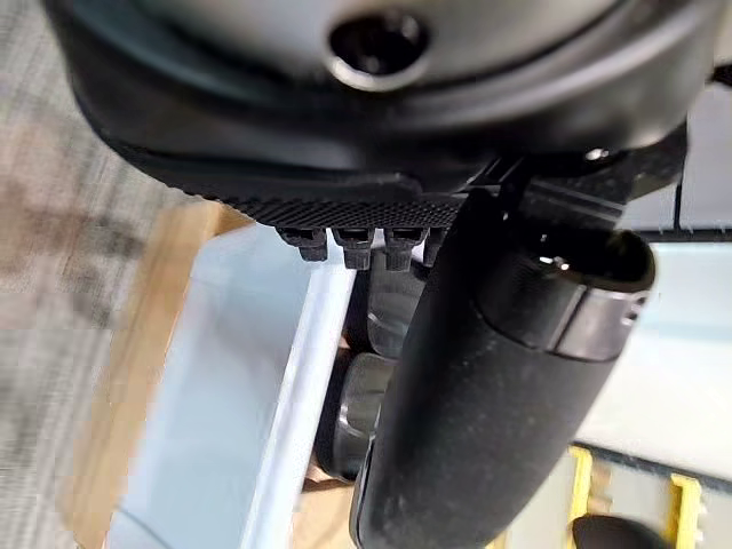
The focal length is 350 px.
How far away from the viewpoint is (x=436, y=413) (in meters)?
0.07

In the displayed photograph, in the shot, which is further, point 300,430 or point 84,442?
point 84,442

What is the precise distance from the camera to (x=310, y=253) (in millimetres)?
168

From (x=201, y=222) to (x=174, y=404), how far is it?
0.871 feet

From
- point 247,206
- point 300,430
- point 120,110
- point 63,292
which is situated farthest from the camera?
point 63,292

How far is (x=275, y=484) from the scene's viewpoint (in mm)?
285

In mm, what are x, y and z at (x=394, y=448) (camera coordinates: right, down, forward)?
(2, 39, 85)

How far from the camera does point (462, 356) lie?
0.07 m

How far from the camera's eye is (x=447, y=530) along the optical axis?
3.36 inches

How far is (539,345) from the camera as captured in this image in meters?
0.06

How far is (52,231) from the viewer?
46.7 centimetres

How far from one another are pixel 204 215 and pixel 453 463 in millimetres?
565

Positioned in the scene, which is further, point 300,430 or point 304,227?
point 300,430

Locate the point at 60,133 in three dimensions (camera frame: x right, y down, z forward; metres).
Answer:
(-0.434, -0.211, 0.459)

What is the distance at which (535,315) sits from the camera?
6.0cm

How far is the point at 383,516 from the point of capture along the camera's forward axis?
9.1 centimetres

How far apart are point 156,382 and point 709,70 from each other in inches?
22.58

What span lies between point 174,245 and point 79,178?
14.4cm

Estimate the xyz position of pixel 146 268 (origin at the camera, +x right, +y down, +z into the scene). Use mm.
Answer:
(-384, -36, 563)

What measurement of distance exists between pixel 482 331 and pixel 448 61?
0.04 m

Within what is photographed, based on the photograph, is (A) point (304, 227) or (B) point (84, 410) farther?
(B) point (84, 410)

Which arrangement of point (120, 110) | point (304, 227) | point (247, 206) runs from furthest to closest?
point (304, 227), point (247, 206), point (120, 110)

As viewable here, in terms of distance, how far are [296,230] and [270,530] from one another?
0.26 meters
